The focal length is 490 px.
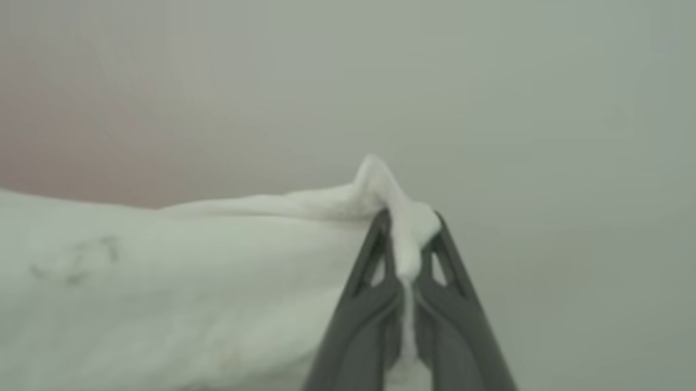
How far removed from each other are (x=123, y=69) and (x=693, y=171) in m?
0.278

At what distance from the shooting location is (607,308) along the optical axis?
0.274 m

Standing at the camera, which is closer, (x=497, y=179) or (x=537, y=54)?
(x=537, y=54)

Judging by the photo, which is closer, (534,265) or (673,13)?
(673,13)

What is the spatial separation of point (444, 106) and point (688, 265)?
0.173 meters

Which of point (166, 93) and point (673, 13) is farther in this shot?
point (166, 93)

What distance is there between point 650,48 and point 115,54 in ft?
0.775

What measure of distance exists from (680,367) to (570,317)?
96mm

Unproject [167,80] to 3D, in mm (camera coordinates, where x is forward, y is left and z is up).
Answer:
(228, 81, 52)

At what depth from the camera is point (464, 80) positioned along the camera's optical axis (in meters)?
0.213

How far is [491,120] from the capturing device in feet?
0.725

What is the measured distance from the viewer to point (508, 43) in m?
0.202

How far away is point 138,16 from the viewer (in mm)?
214

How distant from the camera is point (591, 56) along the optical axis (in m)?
0.201

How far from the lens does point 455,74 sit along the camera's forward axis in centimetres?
21.2

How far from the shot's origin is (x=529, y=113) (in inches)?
8.55

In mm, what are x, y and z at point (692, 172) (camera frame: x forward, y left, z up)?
(223, -174, 12)

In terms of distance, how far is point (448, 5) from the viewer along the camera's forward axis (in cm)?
19.8

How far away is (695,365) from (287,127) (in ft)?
0.997

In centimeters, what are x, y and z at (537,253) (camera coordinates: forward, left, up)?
(25.8, -10.6, -3.2)

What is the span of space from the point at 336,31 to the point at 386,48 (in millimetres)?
23
